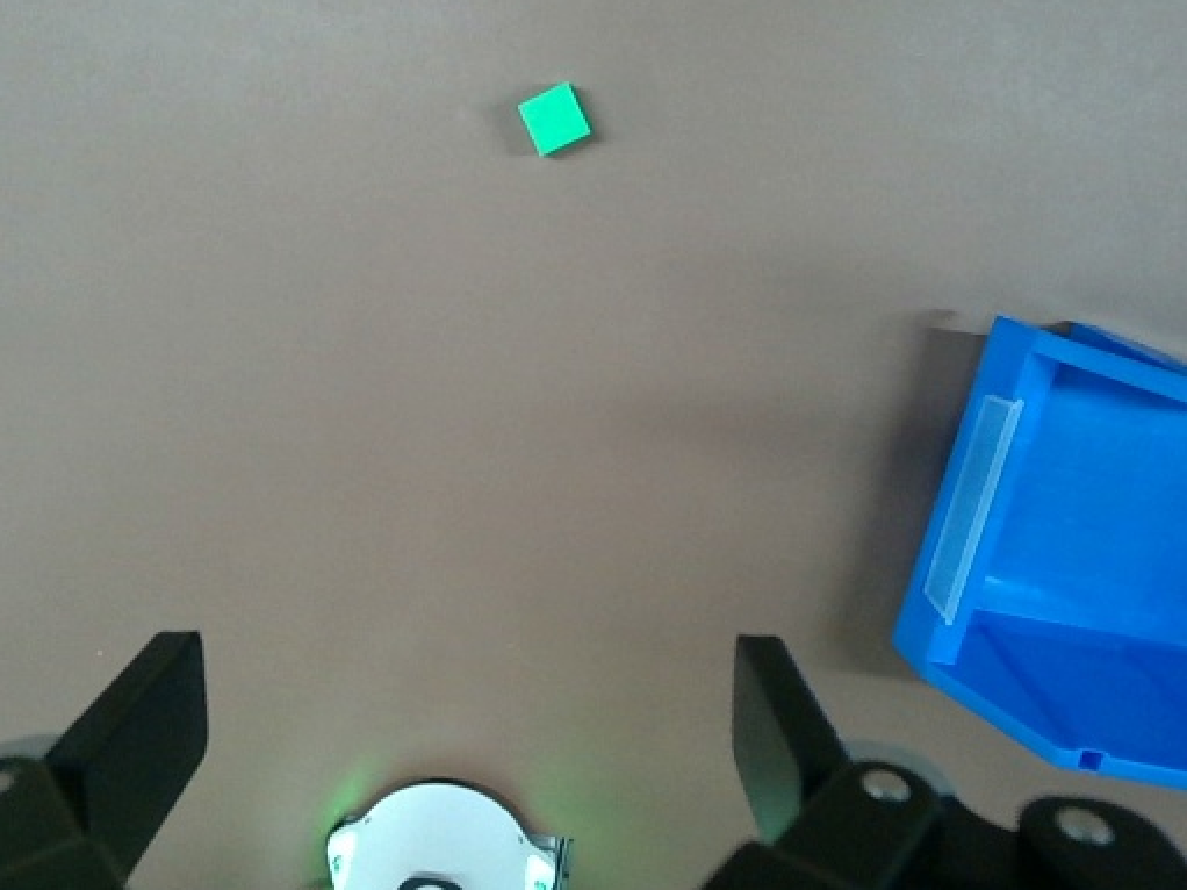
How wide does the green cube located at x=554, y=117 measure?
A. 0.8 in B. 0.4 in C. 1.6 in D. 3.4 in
C
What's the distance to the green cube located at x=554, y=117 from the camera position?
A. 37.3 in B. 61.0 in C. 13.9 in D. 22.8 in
D
